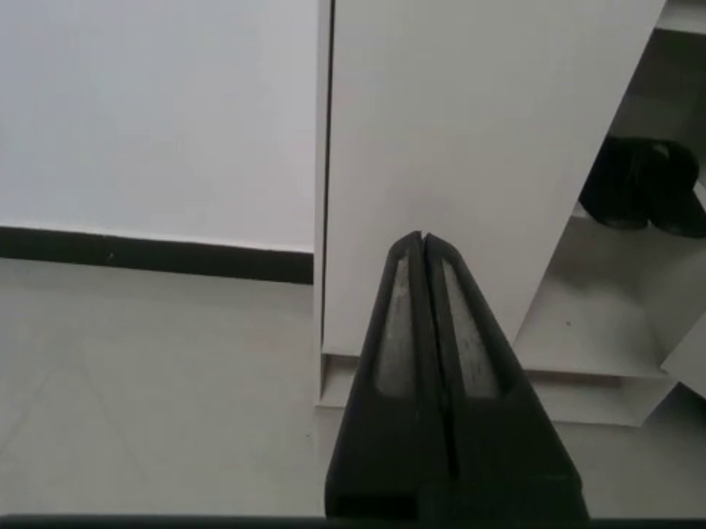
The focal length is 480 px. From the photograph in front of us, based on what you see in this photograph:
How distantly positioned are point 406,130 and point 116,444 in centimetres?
65.3

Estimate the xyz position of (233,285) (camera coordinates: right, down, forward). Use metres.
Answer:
(-0.240, 0.043, 0.986)

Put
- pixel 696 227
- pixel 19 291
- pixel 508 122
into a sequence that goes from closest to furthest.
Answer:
pixel 508 122, pixel 696 227, pixel 19 291

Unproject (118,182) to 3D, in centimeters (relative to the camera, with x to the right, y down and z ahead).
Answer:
(-41.4, -14.5, 87.6)

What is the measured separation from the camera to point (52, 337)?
88.3 cm

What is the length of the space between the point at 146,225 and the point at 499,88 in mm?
732

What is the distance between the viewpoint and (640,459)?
0.78 m

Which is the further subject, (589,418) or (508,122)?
(589,418)

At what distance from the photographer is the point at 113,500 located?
70.1 cm

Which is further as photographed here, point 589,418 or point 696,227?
point 589,418

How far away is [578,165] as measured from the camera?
0.48 meters

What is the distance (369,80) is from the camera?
0.43m

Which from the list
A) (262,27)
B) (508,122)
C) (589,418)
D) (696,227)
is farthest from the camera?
(589,418)

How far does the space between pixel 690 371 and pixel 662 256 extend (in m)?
0.20

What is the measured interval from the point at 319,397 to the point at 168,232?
439 millimetres

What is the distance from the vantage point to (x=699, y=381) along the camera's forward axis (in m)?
0.68

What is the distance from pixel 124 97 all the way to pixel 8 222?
0.39 meters

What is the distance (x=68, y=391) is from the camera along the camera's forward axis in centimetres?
81.2

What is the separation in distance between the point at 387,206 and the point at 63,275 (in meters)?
0.77

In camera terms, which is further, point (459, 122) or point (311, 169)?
point (311, 169)

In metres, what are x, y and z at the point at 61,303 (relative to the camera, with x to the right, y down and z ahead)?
(-0.548, 0.073, 0.934)

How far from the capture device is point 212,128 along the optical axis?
797mm

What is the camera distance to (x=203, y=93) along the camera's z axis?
0.76 meters
